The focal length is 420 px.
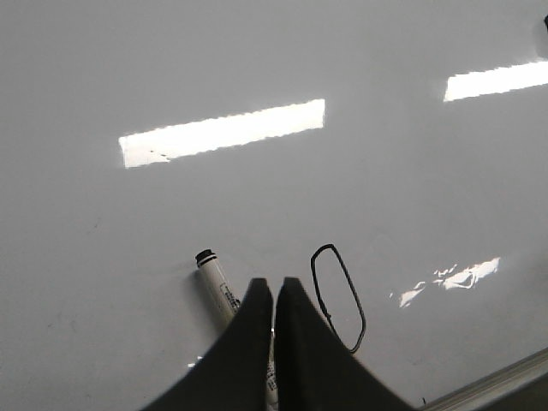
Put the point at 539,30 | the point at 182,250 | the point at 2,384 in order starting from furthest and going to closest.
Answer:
the point at 539,30
the point at 182,250
the point at 2,384

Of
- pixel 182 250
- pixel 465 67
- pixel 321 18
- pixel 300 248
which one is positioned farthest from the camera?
pixel 465 67

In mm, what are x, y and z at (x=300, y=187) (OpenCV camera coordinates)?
(23, -1, 372)

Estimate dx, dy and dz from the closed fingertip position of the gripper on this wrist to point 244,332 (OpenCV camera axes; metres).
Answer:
(-0.005, -0.005, -0.033)

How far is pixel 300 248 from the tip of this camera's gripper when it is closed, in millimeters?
235

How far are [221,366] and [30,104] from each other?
33.1 cm

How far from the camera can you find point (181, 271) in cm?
31.5

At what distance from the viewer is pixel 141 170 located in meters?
0.34

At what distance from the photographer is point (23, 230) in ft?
0.97

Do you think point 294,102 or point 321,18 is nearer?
point 294,102

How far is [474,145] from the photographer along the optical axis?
1.477ft

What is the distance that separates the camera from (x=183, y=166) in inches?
13.71

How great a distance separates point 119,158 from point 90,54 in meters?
0.10

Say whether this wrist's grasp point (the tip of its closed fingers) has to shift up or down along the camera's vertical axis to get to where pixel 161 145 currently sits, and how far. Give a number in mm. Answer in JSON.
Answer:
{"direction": "up", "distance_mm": 69}

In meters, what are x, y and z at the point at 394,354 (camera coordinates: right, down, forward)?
(0.095, 0.131, 0.336)

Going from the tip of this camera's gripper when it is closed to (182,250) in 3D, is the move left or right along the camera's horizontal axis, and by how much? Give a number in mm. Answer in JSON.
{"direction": "left", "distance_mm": 69}

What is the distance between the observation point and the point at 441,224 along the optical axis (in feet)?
1.31

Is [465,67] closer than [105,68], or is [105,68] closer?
[105,68]

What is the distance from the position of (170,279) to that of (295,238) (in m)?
0.11

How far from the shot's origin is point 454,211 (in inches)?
16.09

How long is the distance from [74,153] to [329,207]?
21.1 cm

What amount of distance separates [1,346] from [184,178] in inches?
6.48

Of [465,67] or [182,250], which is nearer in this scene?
[182,250]

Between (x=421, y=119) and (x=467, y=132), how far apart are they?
0.178 ft

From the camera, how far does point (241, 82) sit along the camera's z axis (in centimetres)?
39.8

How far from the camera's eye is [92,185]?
321 millimetres

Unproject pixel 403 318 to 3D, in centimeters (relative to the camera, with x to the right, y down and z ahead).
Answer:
(10.7, 10.7, 35.1)
